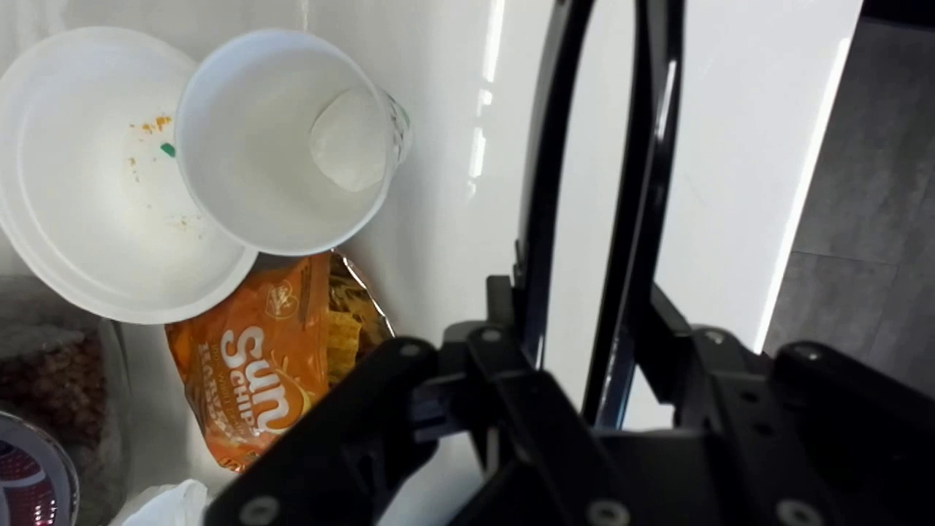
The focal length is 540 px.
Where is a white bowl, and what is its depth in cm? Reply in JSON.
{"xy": [115, 239], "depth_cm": 33.3}
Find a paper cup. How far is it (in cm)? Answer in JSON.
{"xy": [261, 90], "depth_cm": 24.6}
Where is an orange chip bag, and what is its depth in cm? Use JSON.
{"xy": [251, 348], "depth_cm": 27.7}
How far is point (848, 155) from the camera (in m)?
1.111
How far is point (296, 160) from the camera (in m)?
0.307
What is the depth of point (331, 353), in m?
0.286
